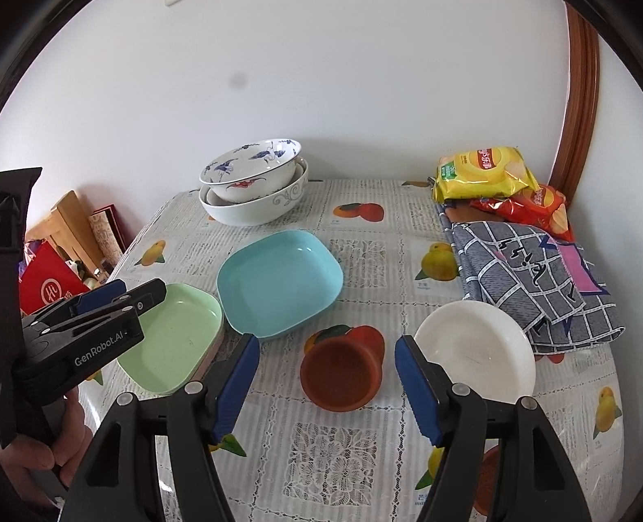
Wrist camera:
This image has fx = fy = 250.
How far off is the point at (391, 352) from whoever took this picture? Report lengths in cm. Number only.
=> 23.9
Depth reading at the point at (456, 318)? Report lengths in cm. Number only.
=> 20.2
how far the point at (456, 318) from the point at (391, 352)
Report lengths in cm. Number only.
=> 7.6
